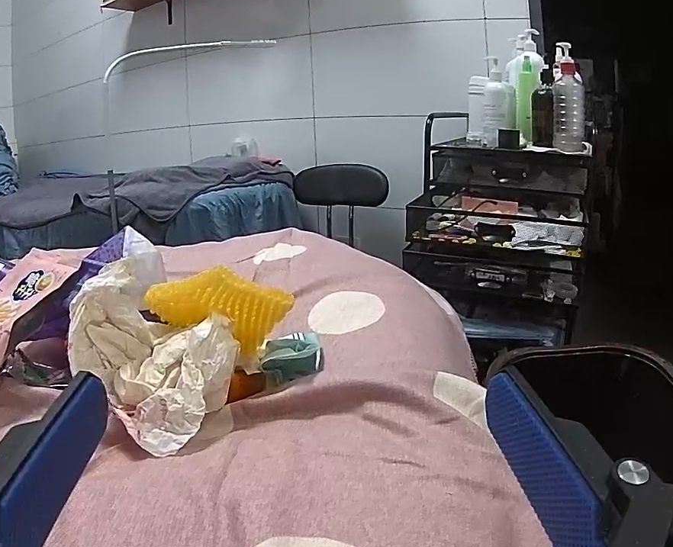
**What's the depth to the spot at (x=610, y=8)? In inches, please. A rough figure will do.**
The depth is 52 in.

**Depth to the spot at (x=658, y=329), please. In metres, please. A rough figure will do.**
It's roughly 1.90 m from the lens.

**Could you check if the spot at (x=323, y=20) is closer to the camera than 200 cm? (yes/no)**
yes

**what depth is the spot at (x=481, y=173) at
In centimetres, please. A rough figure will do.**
That's 89 cm.

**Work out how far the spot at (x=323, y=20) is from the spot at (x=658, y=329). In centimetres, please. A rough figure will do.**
I get 204 cm.

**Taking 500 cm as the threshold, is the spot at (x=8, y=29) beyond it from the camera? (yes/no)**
no

